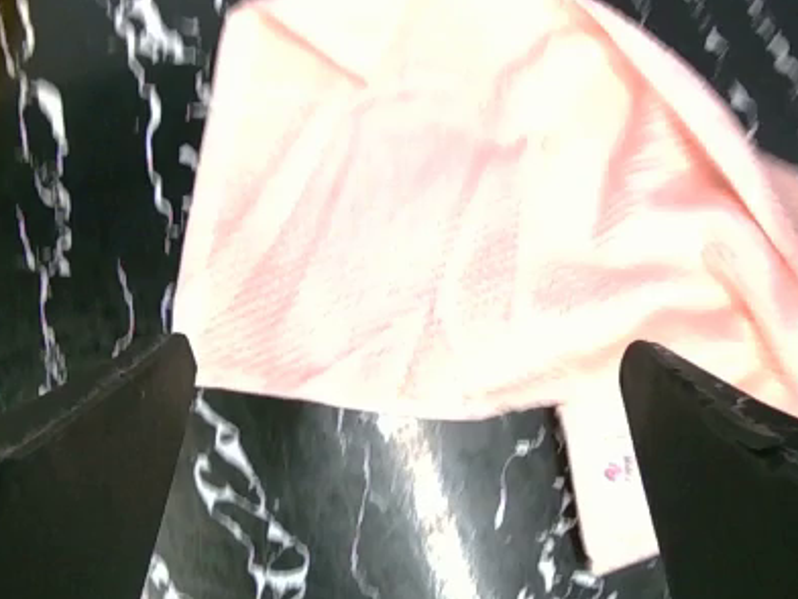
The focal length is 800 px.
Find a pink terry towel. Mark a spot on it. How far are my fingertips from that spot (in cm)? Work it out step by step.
Where the fingertips would meet: pixel (406, 363), depth ≈ 14.9 cm
Pink terry towel: pixel (469, 190), depth ≈ 38.8 cm
Forward = object depth − fingertip depth = 38.8 − 14.9 = 23.9 cm
Right of the fingertips ≈ 2.8 cm
Down from the fingertips ≈ -5.3 cm
Straight-line distance = √(forward² + right² + down²) = √(23.9² + 2.8² + (-5.3)²) = 24.6 cm
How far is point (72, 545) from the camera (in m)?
0.10
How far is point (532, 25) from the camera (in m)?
0.41
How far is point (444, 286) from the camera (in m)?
0.38
